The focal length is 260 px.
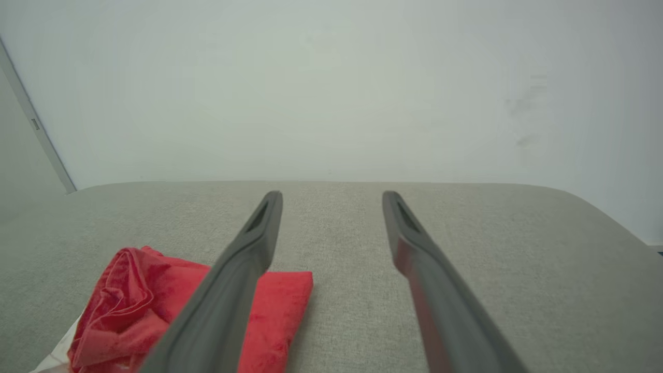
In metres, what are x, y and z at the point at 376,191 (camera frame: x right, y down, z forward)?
(0.082, 0.013, 0.445)

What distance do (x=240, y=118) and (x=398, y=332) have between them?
2.092ft

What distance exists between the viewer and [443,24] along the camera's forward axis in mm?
518

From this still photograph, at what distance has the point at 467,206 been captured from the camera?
37.9 cm

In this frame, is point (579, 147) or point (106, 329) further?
point (579, 147)

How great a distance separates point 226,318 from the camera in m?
0.061

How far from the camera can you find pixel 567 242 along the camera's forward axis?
11.60 inches

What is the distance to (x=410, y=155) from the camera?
2.121 feet

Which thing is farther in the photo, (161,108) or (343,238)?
(161,108)

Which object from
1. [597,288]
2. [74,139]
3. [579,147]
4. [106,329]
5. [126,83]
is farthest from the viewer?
[74,139]

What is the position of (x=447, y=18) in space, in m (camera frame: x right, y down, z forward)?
(0.244, -0.344, 0.513)

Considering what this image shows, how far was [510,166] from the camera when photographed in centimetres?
61.2

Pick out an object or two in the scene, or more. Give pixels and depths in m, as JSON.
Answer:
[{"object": "garment", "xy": [150, 305], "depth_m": 0.213}]

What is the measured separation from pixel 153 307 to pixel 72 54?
0.900 meters

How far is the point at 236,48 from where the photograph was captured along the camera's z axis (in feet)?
2.000

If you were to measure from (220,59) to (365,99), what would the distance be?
0.378 meters

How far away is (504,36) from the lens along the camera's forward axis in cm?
50.6

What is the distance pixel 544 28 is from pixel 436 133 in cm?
28.9
